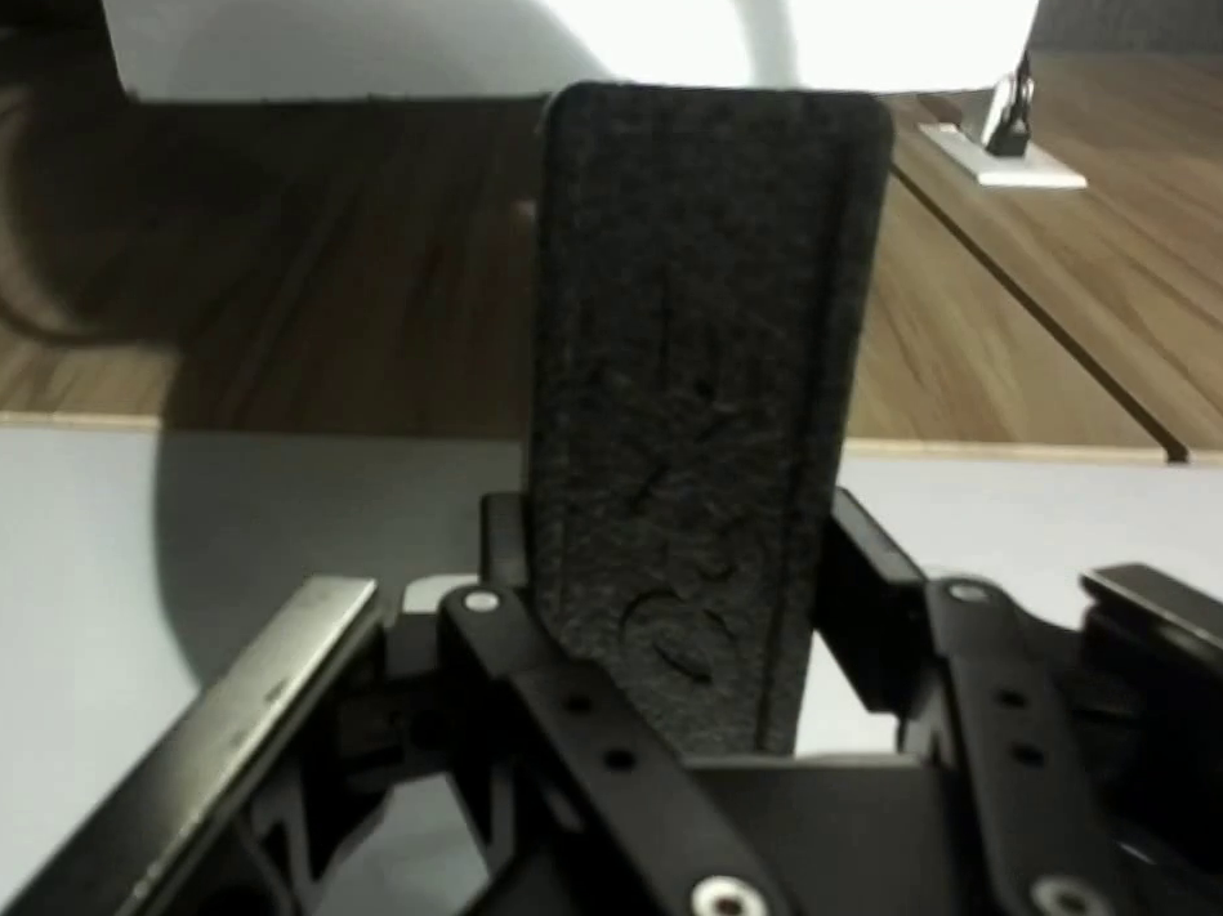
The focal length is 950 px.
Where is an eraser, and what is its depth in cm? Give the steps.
Location: (714, 245)
Opposite edges: (531, 413), (844, 429)
Size in the image = sqrt((844 - 531)**2 + (429 - 413)**2) = 313 px
True size ~ 4.9 cm
Distance from the camera = focal length * true size / size in the image = 950 * 4.9 / 313 = 14.9 cm
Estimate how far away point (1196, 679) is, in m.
0.108
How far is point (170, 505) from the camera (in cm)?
38.0
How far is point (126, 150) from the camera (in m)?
0.746
